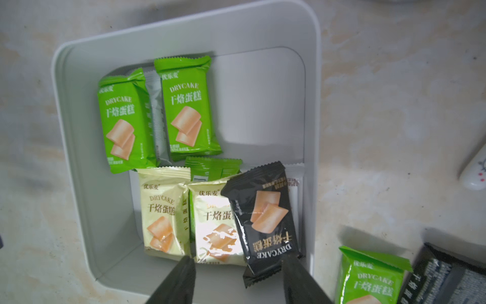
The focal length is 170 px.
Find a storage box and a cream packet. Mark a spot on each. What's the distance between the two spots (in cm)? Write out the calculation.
Storage box: pixel (76, 158), depth ≈ 13.8 cm
Cream packet: pixel (218, 223), depth ≈ 14.0 cm
Offset in the image plane ≈ 12.6 cm
Depth offset = 14.0 - 13.8 = 0.2 cm
Total distance = √(offset in the image plane² + depth offset²) = √(12.6² + 0.2²) = 12.6 cm
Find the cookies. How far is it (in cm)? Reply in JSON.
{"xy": [184, 105], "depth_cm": 14.4}
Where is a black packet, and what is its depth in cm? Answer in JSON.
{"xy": [266, 210], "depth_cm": 12.8}
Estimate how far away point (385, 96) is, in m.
0.132
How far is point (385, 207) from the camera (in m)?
0.144
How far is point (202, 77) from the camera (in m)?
0.141
